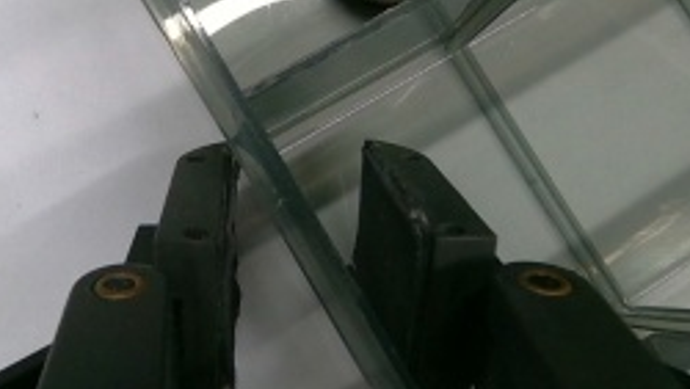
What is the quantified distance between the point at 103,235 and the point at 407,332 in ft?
0.194

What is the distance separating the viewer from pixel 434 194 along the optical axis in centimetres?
8.2

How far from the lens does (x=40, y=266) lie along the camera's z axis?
0.335ft

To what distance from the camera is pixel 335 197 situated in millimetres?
113

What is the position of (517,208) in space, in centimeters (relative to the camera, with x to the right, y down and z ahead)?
(3.2, 0.3, 12.1)

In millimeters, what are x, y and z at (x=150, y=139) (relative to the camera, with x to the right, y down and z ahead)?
(-37, -10, 109)

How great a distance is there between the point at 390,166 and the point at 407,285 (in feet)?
0.060

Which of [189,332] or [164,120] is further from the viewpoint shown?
[164,120]

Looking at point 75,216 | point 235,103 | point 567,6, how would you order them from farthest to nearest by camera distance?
point 567,6
point 75,216
point 235,103

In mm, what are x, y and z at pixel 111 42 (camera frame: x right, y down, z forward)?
(-45, -29, 110)

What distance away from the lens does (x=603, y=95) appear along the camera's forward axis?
0.418 feet

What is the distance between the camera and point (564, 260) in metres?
0.121

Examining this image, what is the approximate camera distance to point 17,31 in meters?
0.106

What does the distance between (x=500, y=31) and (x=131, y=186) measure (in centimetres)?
7.8

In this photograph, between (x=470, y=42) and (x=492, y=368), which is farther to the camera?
(x=470, y=42)

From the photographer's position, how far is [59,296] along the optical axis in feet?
0.337

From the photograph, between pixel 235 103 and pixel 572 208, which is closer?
pixel 235 103

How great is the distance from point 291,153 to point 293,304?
2.8 cm

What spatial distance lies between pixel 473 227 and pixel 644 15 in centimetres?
8.2

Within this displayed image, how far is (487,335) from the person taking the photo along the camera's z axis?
77 mm

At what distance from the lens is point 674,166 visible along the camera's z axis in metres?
0.129

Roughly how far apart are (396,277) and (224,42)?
0.059 m

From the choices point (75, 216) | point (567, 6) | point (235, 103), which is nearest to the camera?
point (235, 103)
